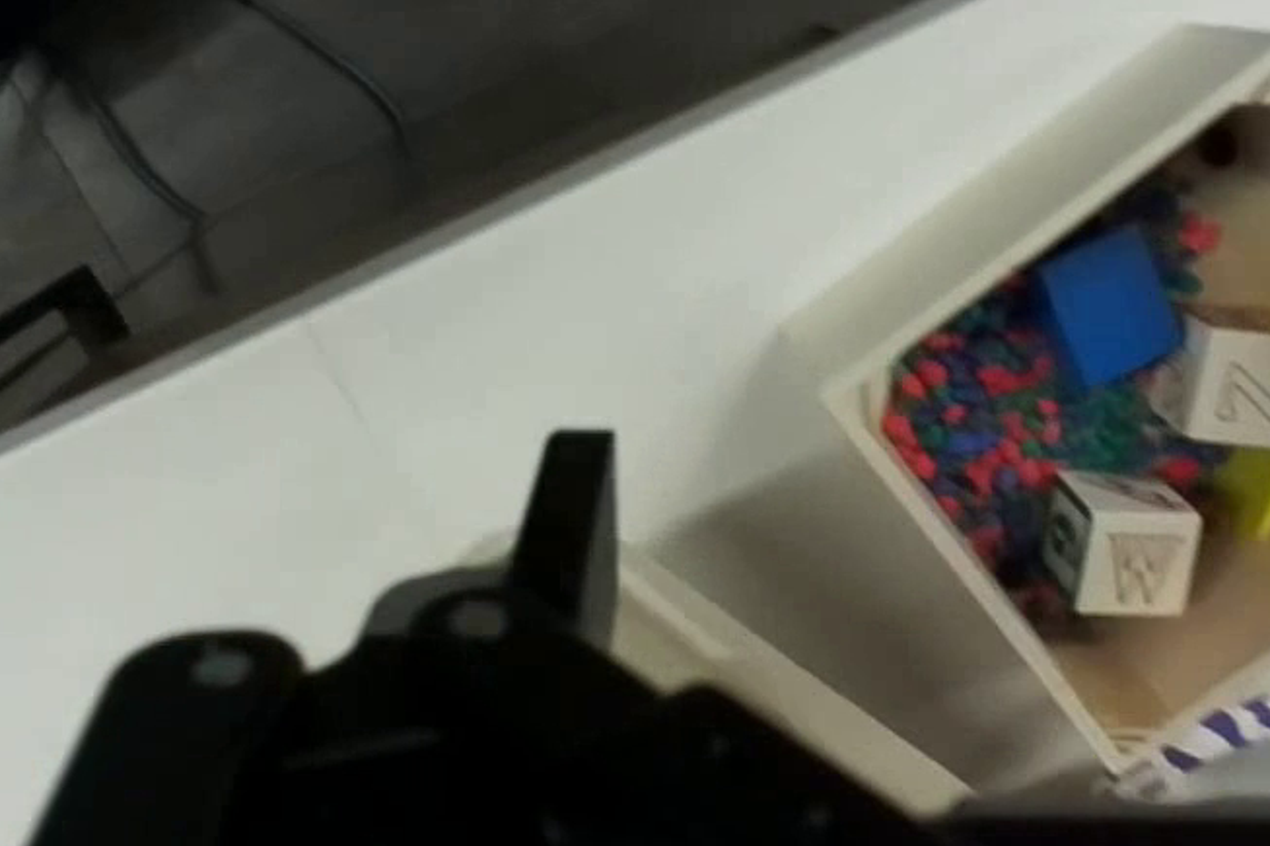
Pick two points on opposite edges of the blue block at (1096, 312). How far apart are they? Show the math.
Real span ≈ 3.2 cm
Edge pixels: (1049, 331), (1163, 286)
Span in pixels = √((1163 - 1049)² + (331 - 286)²) = 123 px
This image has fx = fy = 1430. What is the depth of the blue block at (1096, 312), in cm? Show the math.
Distance from the camera = focal length · real span / span in pixels = 1430 · 3.2 / 123 = 37.2 cm
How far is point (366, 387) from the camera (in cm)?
37.8
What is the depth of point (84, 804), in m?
0.093
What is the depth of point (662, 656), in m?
0.318
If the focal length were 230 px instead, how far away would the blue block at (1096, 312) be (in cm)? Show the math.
Distance from the camera = focal length · real span / span in pixels = 230 · 3.2 / 123 = 6.0 cm
